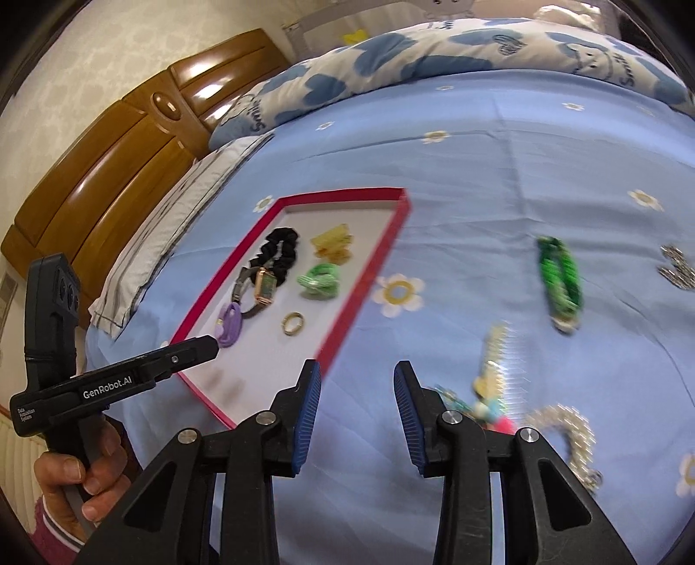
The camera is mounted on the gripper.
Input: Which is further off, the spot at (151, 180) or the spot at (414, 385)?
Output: the spot at (151, 180)
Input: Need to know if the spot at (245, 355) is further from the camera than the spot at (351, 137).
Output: no
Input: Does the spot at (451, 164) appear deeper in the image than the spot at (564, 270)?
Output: yes
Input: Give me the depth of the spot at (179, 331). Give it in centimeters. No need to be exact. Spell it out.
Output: twenty-eight centimetres
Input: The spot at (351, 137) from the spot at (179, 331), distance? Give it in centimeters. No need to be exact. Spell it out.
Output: forty-six centimetres
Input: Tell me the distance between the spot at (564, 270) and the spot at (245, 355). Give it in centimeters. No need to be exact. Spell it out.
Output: thirty centimetres
